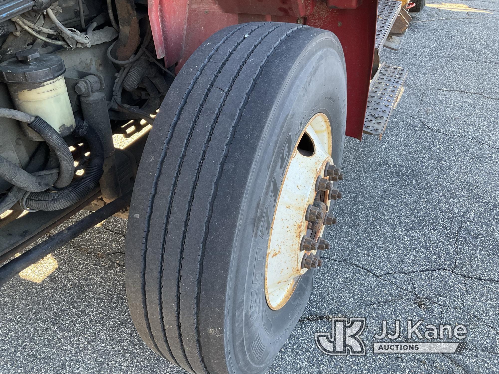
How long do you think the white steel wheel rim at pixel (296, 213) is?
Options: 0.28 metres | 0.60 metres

0.60 metres

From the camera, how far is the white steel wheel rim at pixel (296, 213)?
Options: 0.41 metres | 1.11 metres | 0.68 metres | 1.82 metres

1.82 metres

